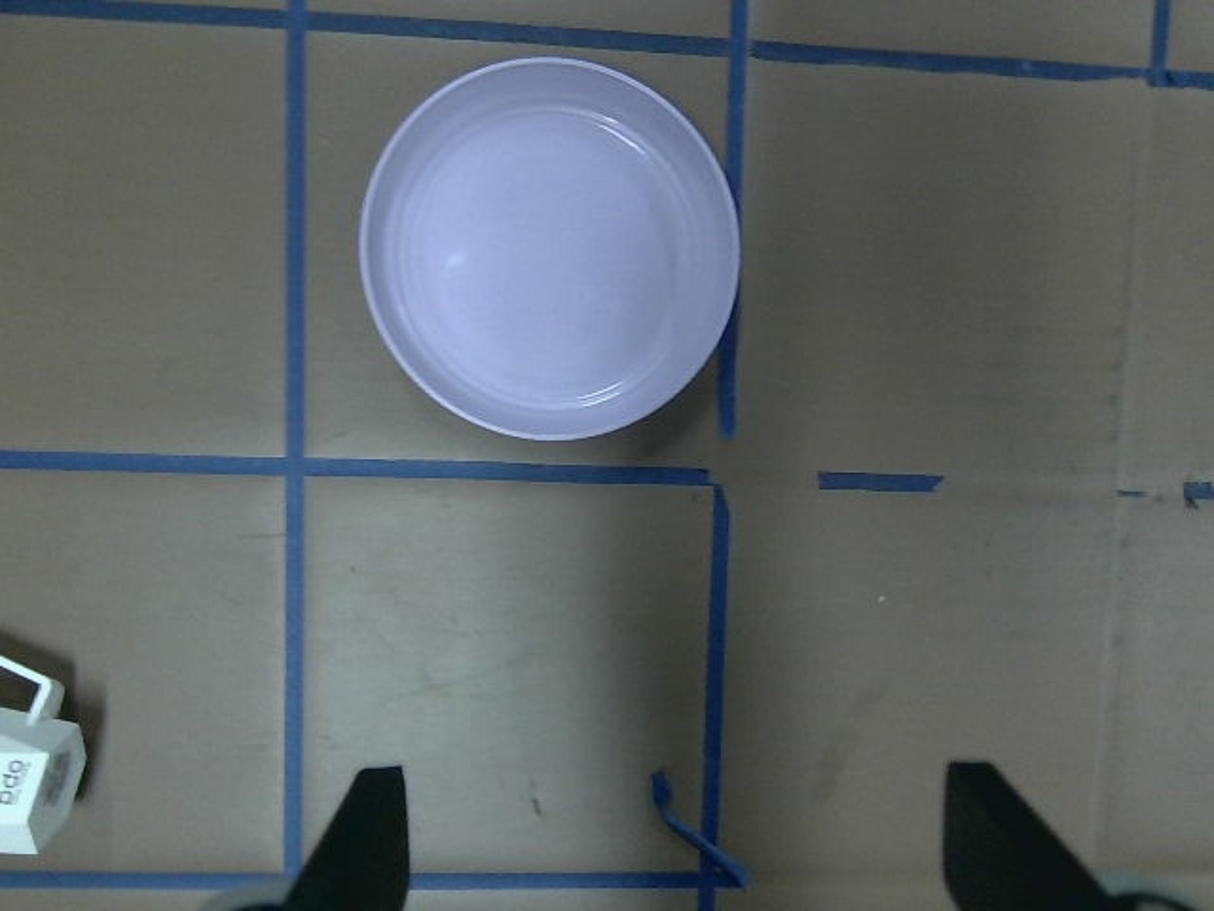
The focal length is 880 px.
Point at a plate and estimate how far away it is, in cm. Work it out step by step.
Pixel: (551, 228)
Opposite edges: (550, 57), (550, 439)
Span in the image = 439 − 57 = 382 px
Actual span ≈ 20.4 cm
Distance = focal length × actual span ÷ span in the image = 880 × 20.4 ÷ 382 = 47.0 cm
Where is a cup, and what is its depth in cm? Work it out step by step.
Pixel: (40, 744)
Opposite edges: (42, 674), (42, 847)
Span in the image = 847 − 674 = 173 px
Actual span ≈ 8.8 cm
Distance = focal length × actual span ÷ span in the image = 880 × 8.8 ÷ 173 = 44.8 cm
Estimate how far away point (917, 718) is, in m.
0.526
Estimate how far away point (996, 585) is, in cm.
52.4
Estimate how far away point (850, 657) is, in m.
0.520
